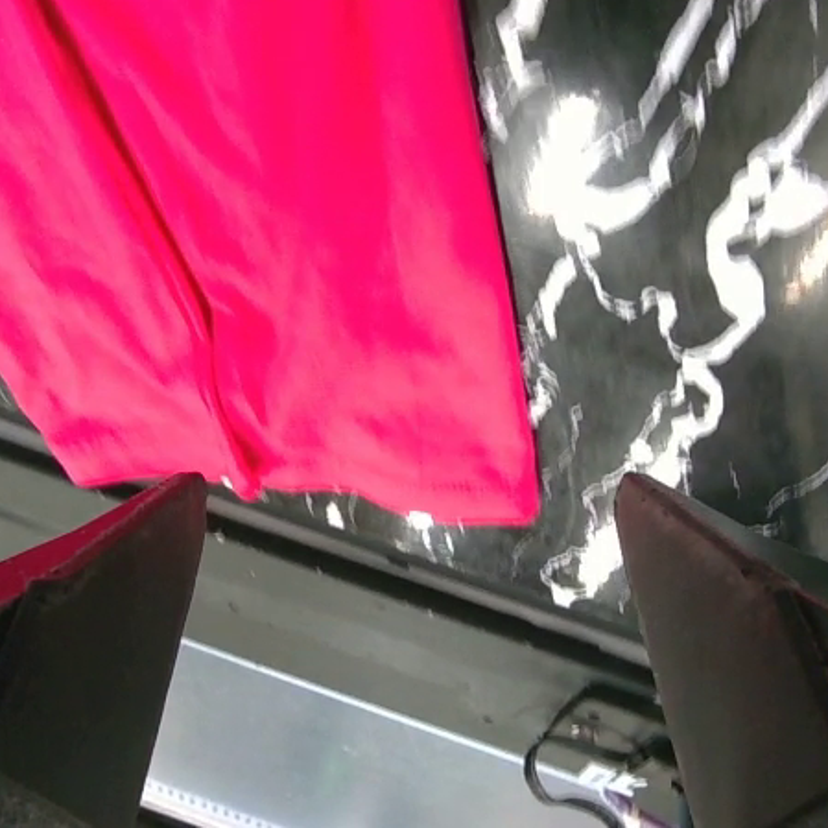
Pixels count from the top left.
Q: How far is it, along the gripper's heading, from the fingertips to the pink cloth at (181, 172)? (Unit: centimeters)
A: That'd be 10.6 centimeters.
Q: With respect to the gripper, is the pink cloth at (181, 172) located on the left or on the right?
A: Pretty sure it's left.
